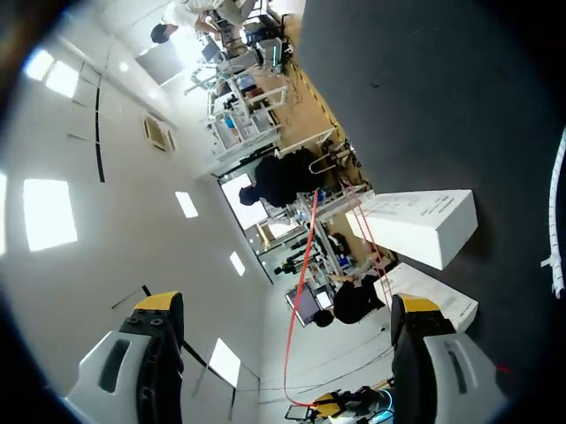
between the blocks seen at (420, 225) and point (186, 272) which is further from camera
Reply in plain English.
Between point (186, 272) and the blocks seen at (420, 225), the one that lies farther from the camera is point (186, 272).
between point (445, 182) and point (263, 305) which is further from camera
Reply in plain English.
Between point (263, 305) and point (445, 182), the one that lies farther from the camera is point (263, 305).
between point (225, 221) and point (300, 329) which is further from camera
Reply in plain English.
Between point (300, 329) and point (225, 221), the one that lies farther from the camera is point (225, 221).
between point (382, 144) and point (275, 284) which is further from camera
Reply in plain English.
Between point (275, 284) and point (382, 144), the one that lies farther from the camera is point (275, 284).
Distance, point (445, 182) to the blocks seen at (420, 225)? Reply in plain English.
Straight-line distance, point (445, 182) to the blocks seen at (420, 225): 0.11m.
